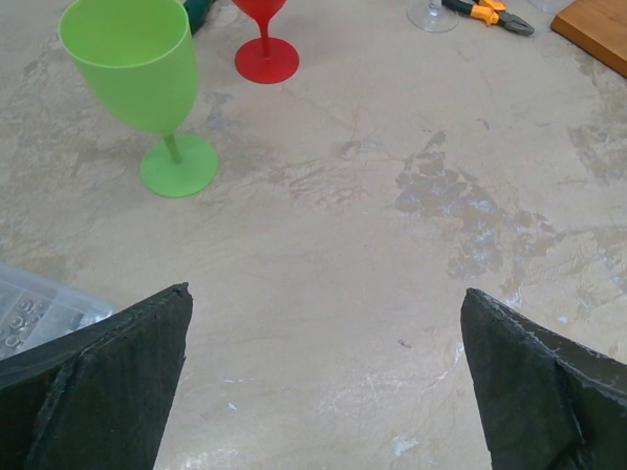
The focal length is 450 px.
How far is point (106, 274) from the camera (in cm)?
38.8
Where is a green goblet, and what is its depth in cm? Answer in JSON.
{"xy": [126, 39], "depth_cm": 34.5}
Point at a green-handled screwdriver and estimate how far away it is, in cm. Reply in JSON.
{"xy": [197, 5], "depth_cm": 52.9}
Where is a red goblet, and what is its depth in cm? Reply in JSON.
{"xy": [259, 52], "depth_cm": 52.7}
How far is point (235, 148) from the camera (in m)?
0.464
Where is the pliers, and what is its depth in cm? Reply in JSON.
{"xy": [487, 11], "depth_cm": 58.4}
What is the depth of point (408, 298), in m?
0.404
